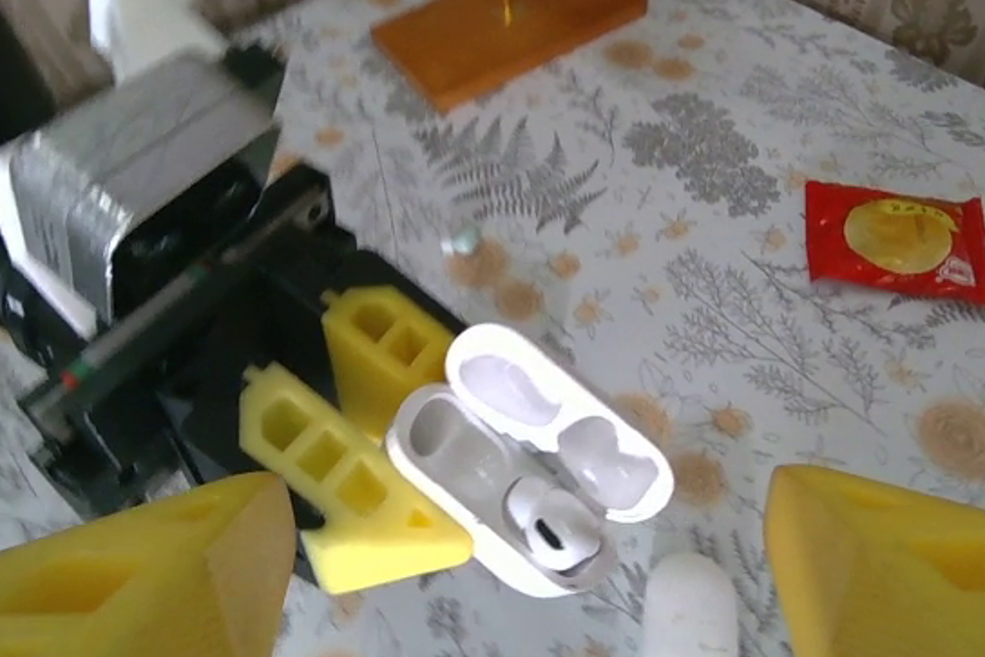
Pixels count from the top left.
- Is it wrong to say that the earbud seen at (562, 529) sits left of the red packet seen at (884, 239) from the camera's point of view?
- No
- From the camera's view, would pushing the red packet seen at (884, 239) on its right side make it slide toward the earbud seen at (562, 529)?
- Yes
